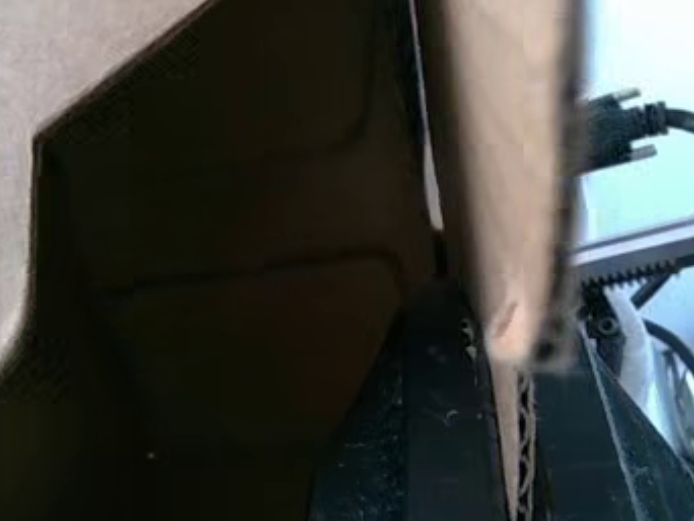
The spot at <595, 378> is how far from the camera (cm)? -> 7.1 cm.
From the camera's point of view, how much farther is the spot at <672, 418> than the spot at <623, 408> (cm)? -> 22.1 cm.
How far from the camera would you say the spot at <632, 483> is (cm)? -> 6.5 cm.
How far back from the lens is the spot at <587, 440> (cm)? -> 6.6 cm.
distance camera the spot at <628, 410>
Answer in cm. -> 7.1 cm.
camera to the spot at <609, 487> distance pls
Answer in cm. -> 6.3 cm.
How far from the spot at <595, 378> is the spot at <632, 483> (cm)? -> 1.0 cm.
